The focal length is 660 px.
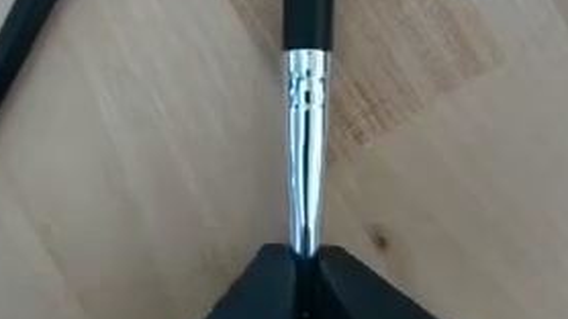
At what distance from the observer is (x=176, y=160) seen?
0.279ft

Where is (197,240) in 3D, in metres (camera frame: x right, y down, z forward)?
(-0.012, 0.011, 0.086)

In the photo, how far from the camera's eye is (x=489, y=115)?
8.9 cm

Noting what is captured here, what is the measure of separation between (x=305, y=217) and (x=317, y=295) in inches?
0.44

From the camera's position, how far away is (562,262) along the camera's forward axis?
9.2 centimetres

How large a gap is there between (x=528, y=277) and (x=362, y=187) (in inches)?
1.02

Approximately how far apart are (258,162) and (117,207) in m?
0.019

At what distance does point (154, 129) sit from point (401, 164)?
3.3cm

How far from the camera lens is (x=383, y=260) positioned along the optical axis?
0.089m

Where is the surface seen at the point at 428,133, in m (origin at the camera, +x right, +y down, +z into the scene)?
(0.019, -0.003, 0.088)

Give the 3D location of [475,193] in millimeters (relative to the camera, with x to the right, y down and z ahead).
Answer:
(25, 4, 89)

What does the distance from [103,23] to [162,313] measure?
0.038 metres

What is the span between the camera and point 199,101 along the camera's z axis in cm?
8.5

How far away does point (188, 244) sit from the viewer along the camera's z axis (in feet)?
0.283

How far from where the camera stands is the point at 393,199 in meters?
0.088

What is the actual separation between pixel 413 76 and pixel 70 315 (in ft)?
0.180

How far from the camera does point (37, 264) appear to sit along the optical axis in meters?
0.084

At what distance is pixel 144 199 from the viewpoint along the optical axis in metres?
0.085
